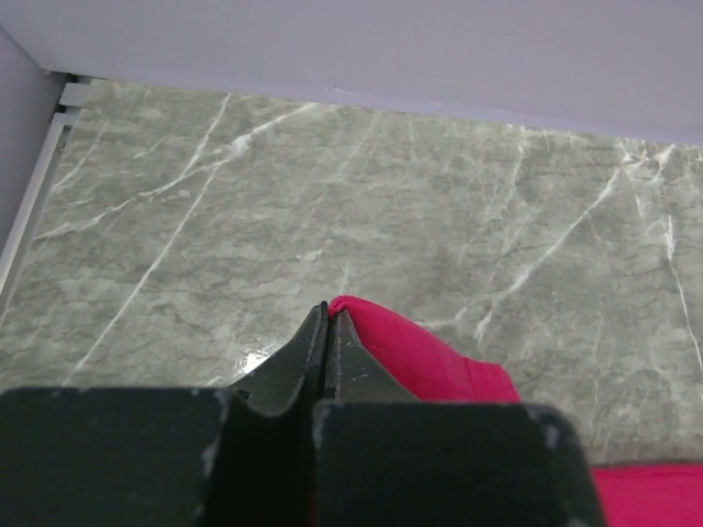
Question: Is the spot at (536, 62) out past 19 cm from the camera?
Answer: yep

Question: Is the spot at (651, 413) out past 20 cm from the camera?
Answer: yep

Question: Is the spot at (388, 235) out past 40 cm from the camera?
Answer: nope

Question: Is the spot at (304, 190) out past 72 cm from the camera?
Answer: nope

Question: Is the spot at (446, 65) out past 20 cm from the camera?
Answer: yep

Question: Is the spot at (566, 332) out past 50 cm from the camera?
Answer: nope

